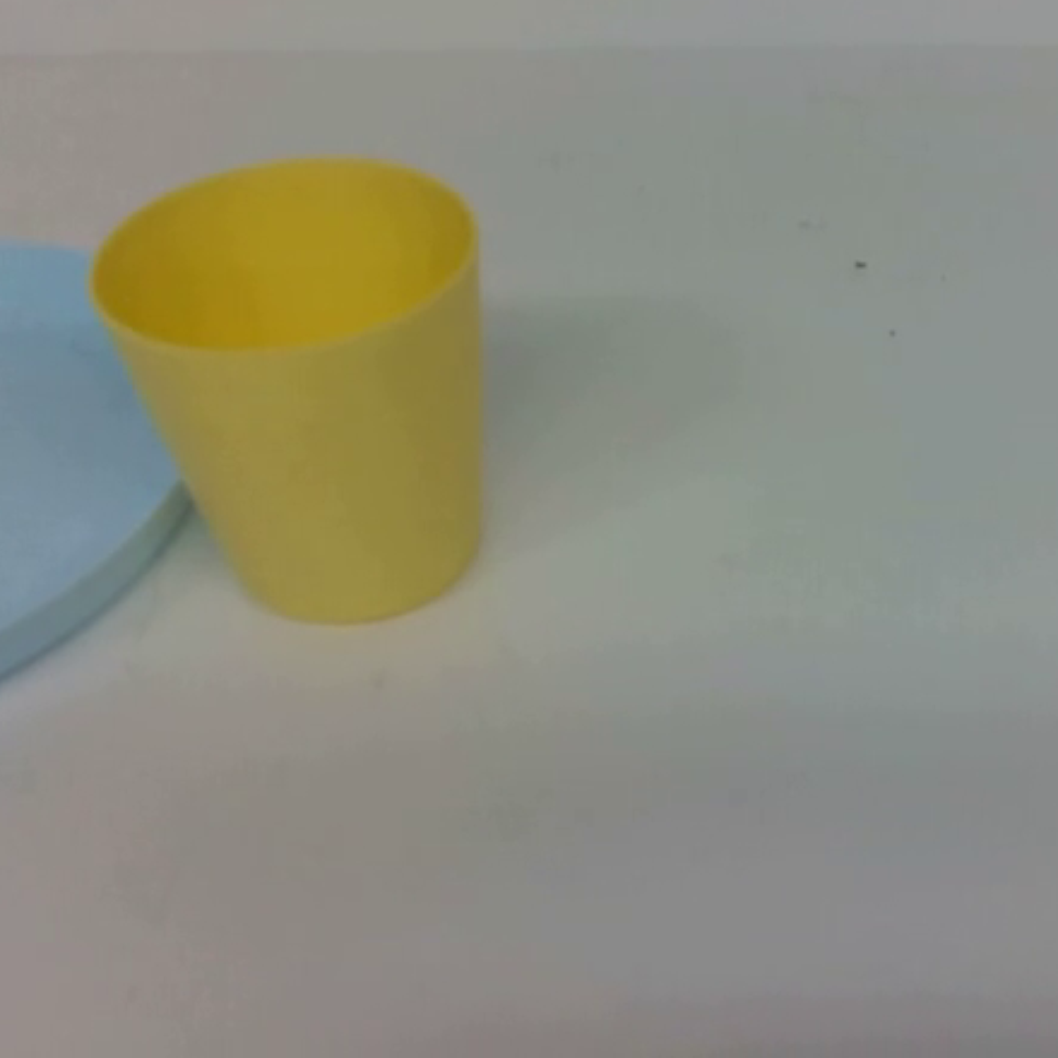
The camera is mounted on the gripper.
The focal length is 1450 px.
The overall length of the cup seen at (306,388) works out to 10 centimeters.
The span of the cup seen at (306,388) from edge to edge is 7 centimeters.
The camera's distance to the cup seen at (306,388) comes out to 27 centimeters.
